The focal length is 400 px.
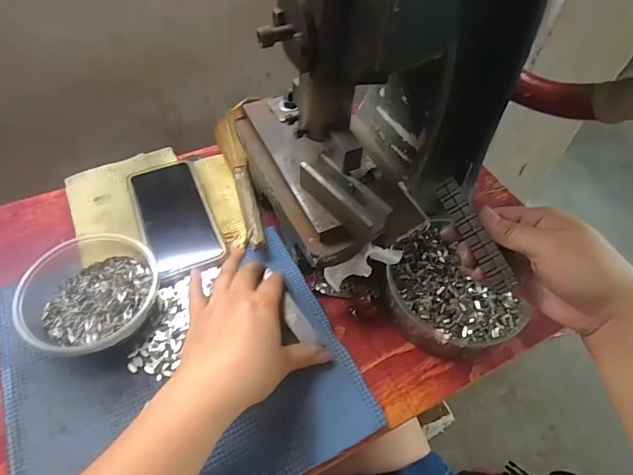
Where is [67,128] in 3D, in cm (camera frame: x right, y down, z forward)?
(-37.6, -16.5, 60.7)

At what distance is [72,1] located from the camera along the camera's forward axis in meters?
0.515

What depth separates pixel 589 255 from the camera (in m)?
0.266

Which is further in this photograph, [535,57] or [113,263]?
[535,57]

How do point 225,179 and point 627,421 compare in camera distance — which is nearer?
point 627,421

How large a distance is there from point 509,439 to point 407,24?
1.139m

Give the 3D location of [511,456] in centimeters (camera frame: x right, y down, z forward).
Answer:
(49.6, 55.6, 101.8)

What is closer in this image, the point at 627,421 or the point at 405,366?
the point at 627,421

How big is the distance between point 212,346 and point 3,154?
1.694ft

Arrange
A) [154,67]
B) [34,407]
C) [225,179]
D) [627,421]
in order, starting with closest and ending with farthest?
[627,421] → [34,407] → [225,179] → [154,67]

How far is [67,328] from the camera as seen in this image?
34.8 cm

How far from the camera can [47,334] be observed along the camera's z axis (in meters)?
0.344

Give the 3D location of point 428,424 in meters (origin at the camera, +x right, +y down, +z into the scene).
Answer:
(0.290, 0.484, 1.039)

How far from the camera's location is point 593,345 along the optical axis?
0.952 feet

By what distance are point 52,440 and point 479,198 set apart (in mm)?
488

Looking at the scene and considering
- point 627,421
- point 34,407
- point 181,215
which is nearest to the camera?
point 627,421

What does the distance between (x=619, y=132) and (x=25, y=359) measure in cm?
213.3

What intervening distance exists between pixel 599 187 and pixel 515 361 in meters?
1.002

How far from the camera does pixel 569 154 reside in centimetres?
183.1

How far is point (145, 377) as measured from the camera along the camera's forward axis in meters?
0.349

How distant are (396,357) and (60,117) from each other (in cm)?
58.2

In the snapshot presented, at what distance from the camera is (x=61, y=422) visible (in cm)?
32.8

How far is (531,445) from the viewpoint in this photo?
40.82 inches
